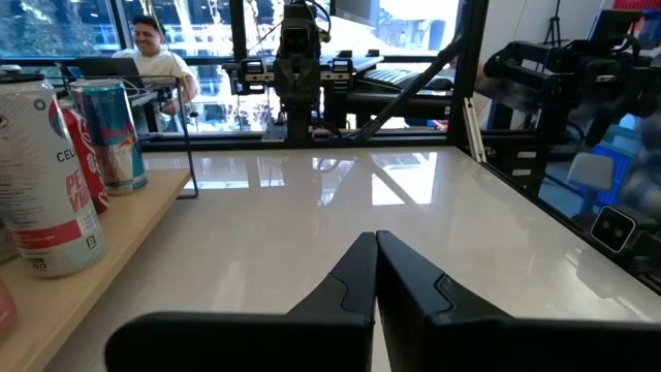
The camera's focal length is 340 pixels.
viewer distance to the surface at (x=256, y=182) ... 57.2 cm.
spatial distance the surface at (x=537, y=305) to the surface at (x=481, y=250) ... 9.2 cm.
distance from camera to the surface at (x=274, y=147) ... 73.6 cm.
